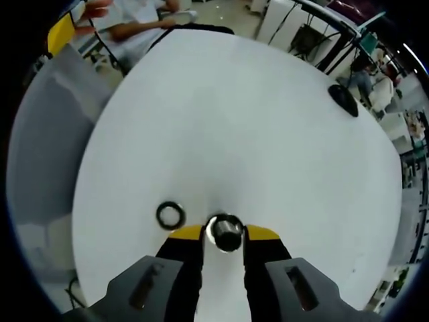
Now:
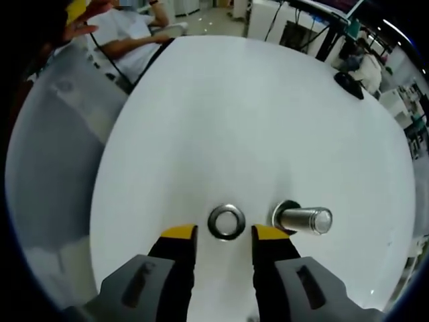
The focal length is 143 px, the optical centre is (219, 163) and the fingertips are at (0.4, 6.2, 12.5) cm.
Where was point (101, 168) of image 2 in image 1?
[88, 153]
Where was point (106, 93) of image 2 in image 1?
[97, 85]
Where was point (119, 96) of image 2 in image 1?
[108, 88]
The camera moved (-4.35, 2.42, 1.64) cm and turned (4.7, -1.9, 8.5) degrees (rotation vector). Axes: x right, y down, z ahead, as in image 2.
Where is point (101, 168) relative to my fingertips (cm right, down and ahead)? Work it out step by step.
In image 1: (88, 153)
Lens distortion: too large to triangulate
Estimated depth ≈ 14.1 cm
Right of the camera ≈ -15.6 cm
Down from the camera ≈ 0.7 cm
From the fingertips = (right, down, depth) − fingertips = (-15.6, 0.7, 14.1) − (0.4, 6.2, 12.5) = (-16.0, -5.5, 1.6) cm
Between the fingers? no
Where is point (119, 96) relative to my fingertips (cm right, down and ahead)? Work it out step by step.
In image 1: (108, 88)
Lens distortion: significant, but it mostly cancels in the depth
Without the rotation = (108, 88) rotated by (-4.7, 1.9, -8.5) degrees = (111, 120)
Parallax in y = 120 − 96 = 24 px
Pixels from centre = 120 − 163 = -43 px
Depth = (focal length × move down − pixels from centre × move ahead) ÷ parallax = (143 × 2.42 − (-43) × 1.64) ÷ 24 = (346.06 − (-70.52)) ÷ 24 = 416.58 ÷ 24 = 17.4 cm
Right of the camera ≈ -16.5 cm
Down from the camera ≈ -11.2 cm
From the fingertips = (right, down, depth) − fingertips = (-16.5, -11.2, 17.4) − (0.4, 6.2, 12.5) = (-16.9, -17.4, 4.9) cm
Between the fingers? no
